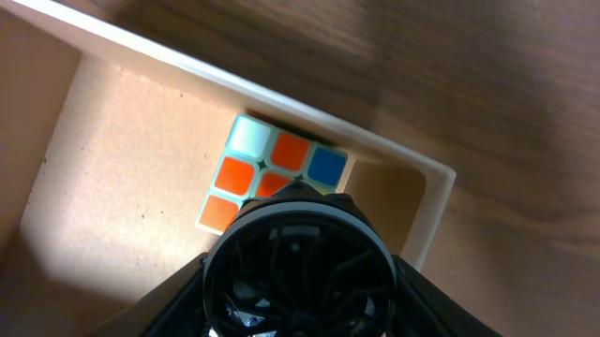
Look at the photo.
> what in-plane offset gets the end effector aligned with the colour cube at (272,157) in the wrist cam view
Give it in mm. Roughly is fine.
Shift 12 millimeters left and 16 millimeters up.
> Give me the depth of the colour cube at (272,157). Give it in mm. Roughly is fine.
It's roughly 143 millimeters from the lens.
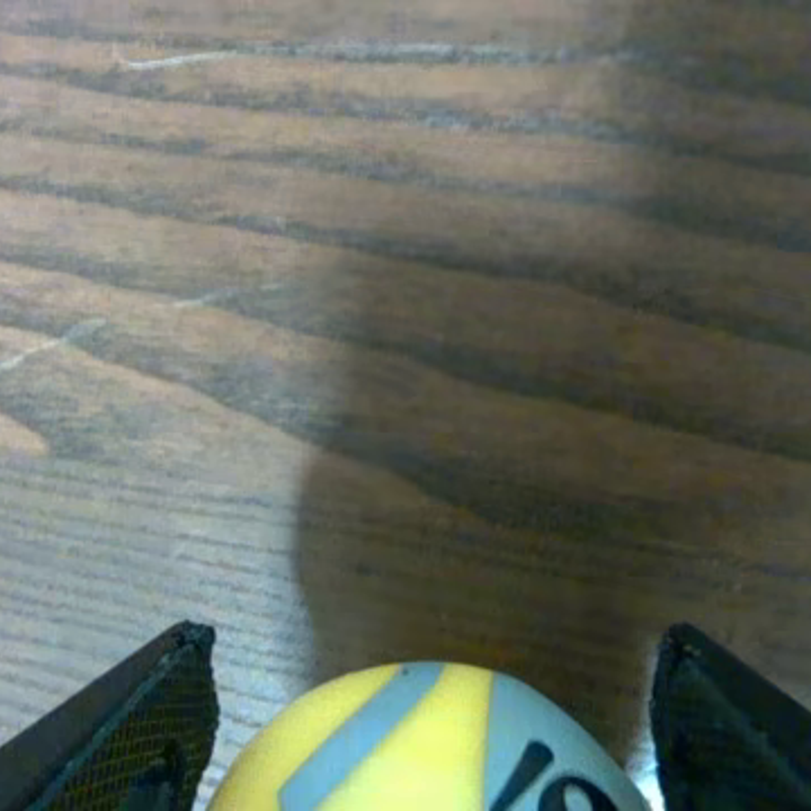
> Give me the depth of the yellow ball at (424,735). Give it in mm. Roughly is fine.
It's roughly 76 millimeters from the lens.
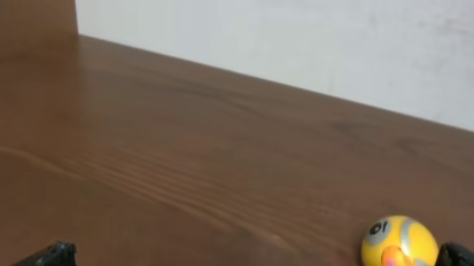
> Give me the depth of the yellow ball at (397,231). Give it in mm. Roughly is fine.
It's roughly 282 millimeters from the lens.
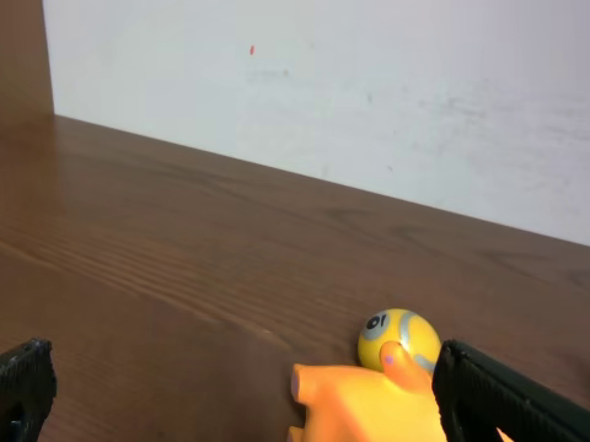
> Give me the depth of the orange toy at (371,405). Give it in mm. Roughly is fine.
It's roughly 212 millimeters from the lens.
